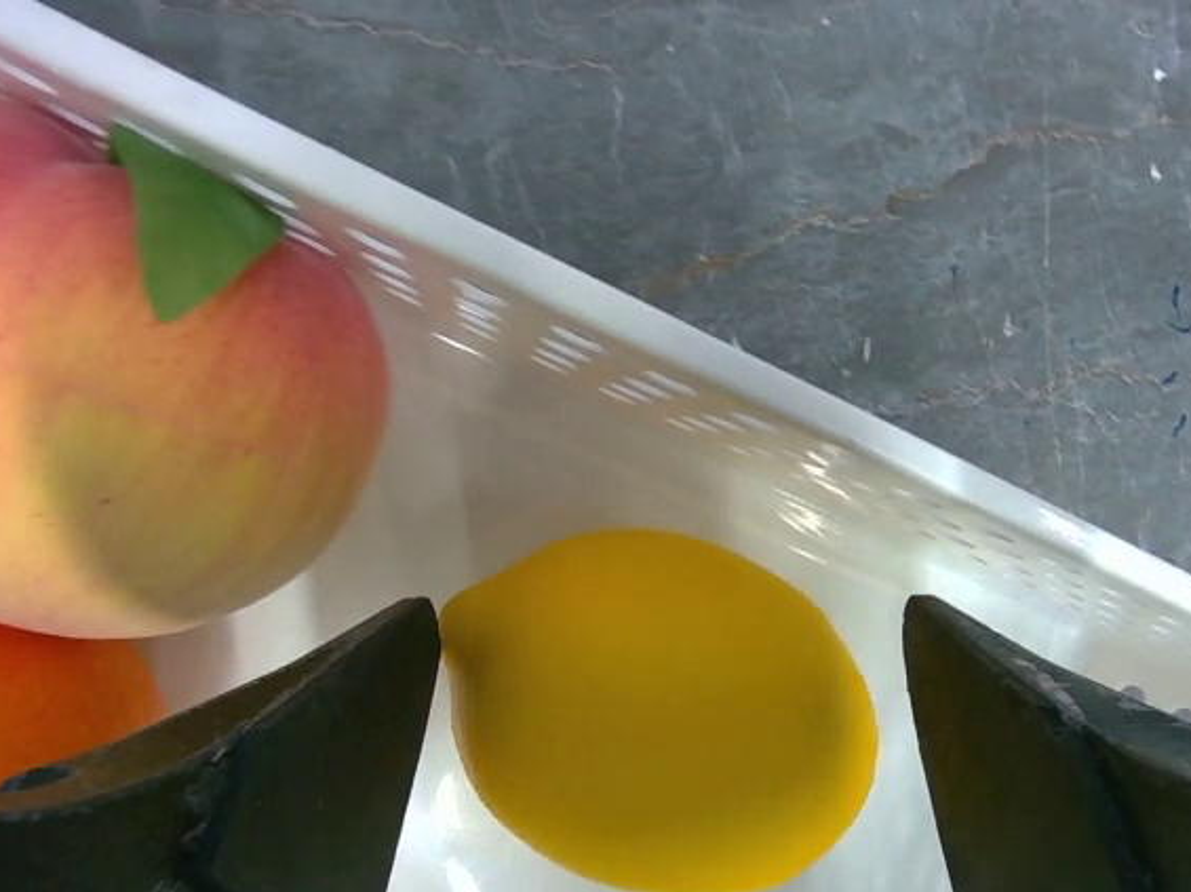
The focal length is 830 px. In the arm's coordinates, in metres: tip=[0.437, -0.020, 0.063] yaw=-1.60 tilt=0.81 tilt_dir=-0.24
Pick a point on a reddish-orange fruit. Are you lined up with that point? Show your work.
Reddish-orange fruit: pixel (68, 696)
Spot straight below the gripper: (666, 611)
Offset right in the image ≈ -0.096 m
Offset up in the image ≈ -0.009 m
Image right, in the arm's axes = (cos(yaw), sin(yaw)) = (cos(-1.60), sin(-1.60)) = (-0.029, -1.000)
Image up, in the arm's axes = (-sin(yaw), cos(yaw)) = (1.000, -0.029)
Move = offset right · image right + offset up · image up = -0.096 · (-0.029, -1.000) + (-0.009) · (1.000, -0.029) = (-0.006, 0.096) m
Goal = tip + move = (0.437, -0.020) + (-0.006, 0.096) = (0.431, 0.076) m
Length of the move = √((-0.006)² + 0.096²) = 0.096 m
Lined up (within 0.02 m)? 0.096 ≥ 0.02, so no
